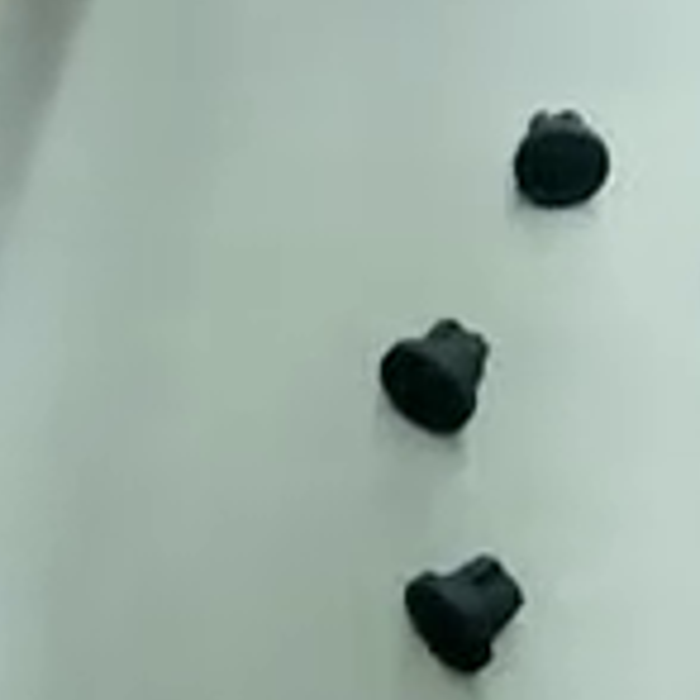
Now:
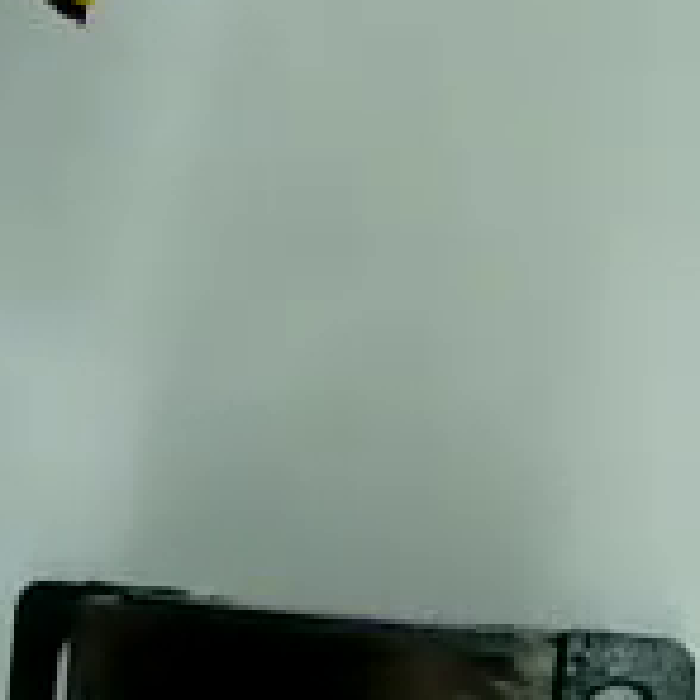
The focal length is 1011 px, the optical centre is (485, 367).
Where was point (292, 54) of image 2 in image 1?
out of view
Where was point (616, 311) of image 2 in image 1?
out of view
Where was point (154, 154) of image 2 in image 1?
out of view
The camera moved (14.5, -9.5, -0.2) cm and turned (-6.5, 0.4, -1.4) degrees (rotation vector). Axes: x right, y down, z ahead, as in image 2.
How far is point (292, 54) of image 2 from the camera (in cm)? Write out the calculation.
Match in image 1: out of view, so can't triangulate
Depth by eye ≈ 23.2 cm
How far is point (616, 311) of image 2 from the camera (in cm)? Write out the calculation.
Match in image 1: out of view, so can't triangulate
Depth by eye ≈ 21.5 cm
